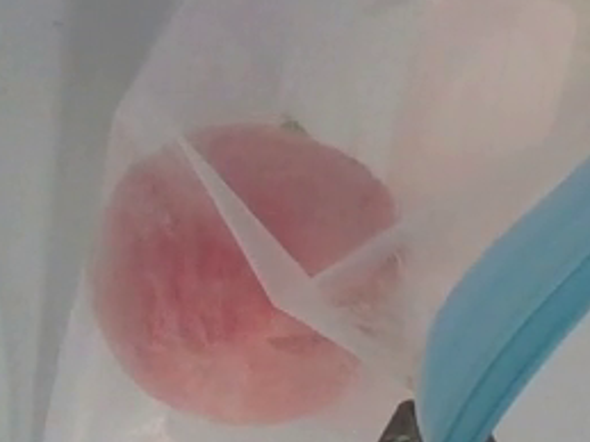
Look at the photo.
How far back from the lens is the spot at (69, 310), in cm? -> 30.5cm.
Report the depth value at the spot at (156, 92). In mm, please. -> 302mm.
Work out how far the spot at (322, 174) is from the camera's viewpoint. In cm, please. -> 30.6cm.
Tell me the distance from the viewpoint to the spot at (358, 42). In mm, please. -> 307mm.
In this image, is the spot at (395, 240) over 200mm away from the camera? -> Yes.
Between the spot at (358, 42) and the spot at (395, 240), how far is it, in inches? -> 2.4in.
